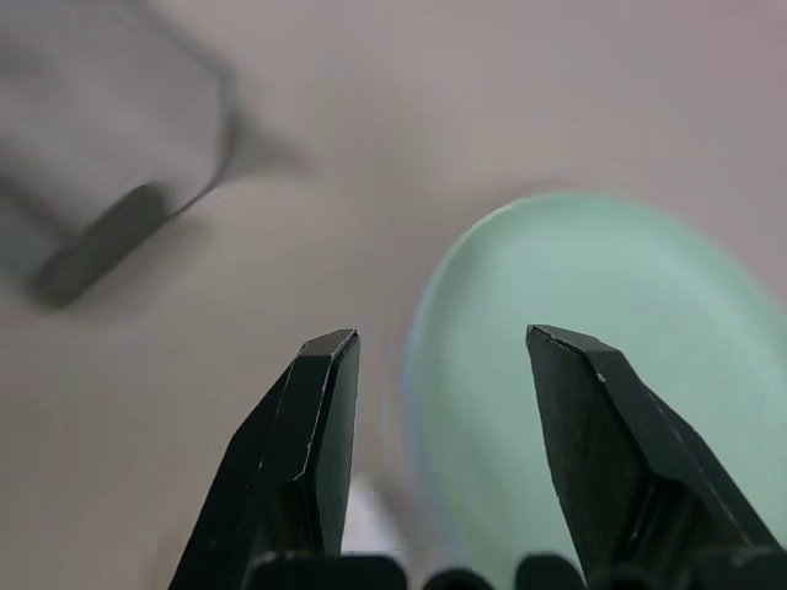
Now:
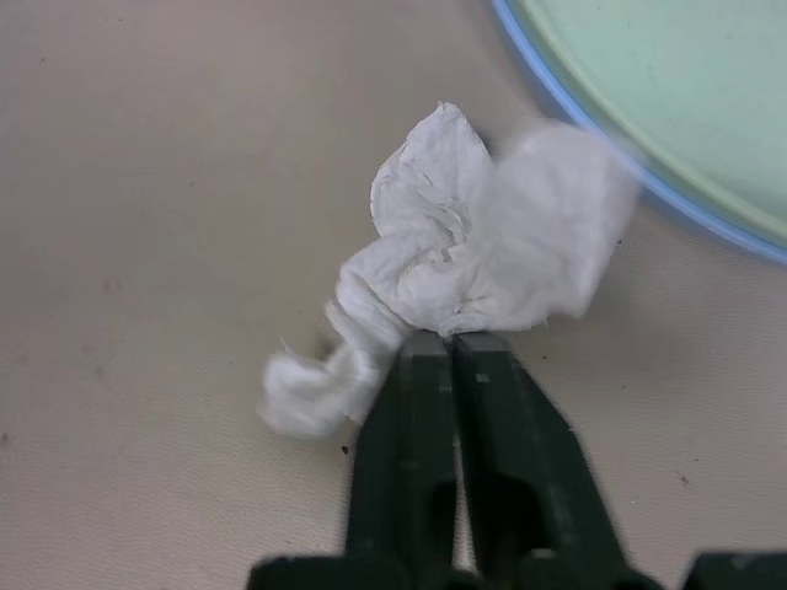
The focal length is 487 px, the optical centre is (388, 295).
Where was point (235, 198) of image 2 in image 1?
[184, 502]
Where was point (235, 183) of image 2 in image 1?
[187, 490]
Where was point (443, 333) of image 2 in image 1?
out of view
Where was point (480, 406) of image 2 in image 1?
on the gripper
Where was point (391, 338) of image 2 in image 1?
out of view
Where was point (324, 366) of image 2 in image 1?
out of view
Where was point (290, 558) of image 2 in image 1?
on the gripper
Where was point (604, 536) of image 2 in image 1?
on the gripper
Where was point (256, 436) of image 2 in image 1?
out of view
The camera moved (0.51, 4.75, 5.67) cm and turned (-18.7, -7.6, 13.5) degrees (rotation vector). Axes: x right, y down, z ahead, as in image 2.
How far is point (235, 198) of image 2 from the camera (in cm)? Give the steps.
Same point in image 1: (184, 502)
Lens distortion: small
Corrected for the turn = (184, 502) rotated by (18.7, 7.6, -13.5) degrees = (299, 357)
Disparity in y = 357 − 198 = 159 px
Pixels from centre = 357 − 295 = 62 px
Depth = (focal length × move down − pixels from centre × move ahead) ÷ disparity = (487 × 4.75 − 62 × 5.67) ÷ 159 = (2313.25 − 351.54) ÷ 159 = 1961.71 ÷ 159 = 12.3 cm
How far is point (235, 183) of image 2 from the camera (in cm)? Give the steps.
Same point in image 1: (187, 490)
Lens distortion: small
Corrected for the turn = (187, 490) rotated by (18.7, 7.6, -13.5) degrees = (299, 348)
Disparity in y = 348 − 183 = 165 px
Pixels from centre = 348 − 295 = 53 px
Depth = (focal length × move down − pixels from centre × move ahead) ÷ disparity = (487 × 4.75 − 53 × 5.67) ÷ 165 = (2313.25 − 300.51) ÷ 165 = 2012.74 ÷ 165 = 12.2 cm
